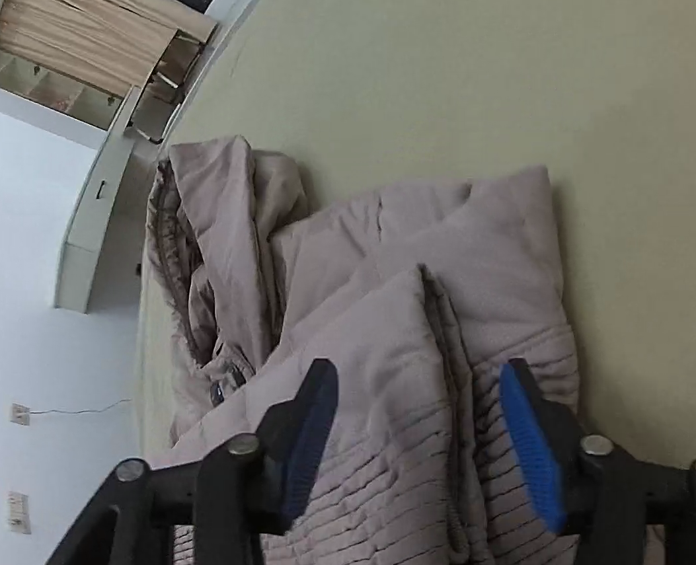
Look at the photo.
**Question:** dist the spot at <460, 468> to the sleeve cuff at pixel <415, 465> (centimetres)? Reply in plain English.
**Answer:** Straight-line distance, the spot at <460, 468> to the sleeve cuff at pixel <415, 465>: 1.6 cm.

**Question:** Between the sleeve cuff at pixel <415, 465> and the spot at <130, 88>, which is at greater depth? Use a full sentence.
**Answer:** Comparing the spot at <130, 88> and the sleeve cuff at pixel <415, 465>, the more distant object is the spot at <130, 88>.

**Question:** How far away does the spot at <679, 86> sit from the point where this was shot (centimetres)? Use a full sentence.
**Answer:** The spot at <679, 86> lies at roughly 11.6 cm from the camera.

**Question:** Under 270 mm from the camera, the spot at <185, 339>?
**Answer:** No

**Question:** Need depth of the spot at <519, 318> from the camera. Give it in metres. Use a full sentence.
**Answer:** In this image, the depth of the spot at <519, 318> is roughly 0.135 m.

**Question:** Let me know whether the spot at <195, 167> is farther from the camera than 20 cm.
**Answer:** Yes

